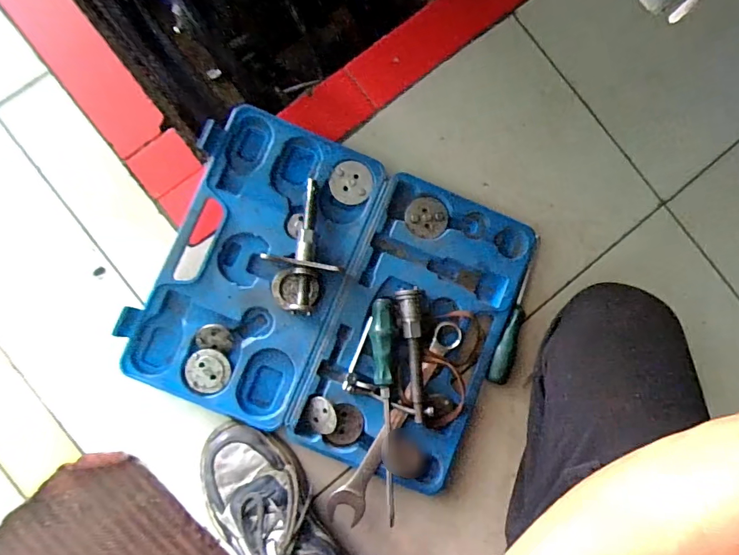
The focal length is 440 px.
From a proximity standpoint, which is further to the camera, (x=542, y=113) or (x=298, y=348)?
(x=542, y=113)

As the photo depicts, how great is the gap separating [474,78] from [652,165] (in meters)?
0.267

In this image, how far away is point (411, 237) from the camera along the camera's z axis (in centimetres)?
53.4

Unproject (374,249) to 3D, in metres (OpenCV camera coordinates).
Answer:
(0.006, -0.034, 0.529)

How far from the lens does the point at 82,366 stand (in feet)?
2.274

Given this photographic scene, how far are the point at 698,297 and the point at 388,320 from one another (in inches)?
16.35

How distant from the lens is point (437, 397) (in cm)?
51.3

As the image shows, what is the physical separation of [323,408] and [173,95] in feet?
2.083

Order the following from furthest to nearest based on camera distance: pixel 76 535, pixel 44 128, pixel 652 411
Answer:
pixel 44 128 > pixel 76 535 > pixel 652 411

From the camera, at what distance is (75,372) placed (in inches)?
26.03

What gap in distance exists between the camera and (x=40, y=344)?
60.6 cm

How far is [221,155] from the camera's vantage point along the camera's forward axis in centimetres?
52.2

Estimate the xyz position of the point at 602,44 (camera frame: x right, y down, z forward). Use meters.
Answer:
(0.305, -0.304, 0.576)

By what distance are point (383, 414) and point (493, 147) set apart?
36.2 cm

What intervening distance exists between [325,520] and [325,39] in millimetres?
765

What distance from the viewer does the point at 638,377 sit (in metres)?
0.432

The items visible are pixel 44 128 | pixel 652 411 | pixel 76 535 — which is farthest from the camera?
pixel 44 128

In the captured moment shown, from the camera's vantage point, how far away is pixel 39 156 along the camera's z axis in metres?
0.528

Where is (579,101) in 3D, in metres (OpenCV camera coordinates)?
(0.277, -0.232, 0.581)

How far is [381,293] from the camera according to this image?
0.518 meters

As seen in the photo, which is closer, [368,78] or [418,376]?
[418,376]

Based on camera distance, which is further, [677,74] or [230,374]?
[677,74]

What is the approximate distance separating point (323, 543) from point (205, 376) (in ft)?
0.714
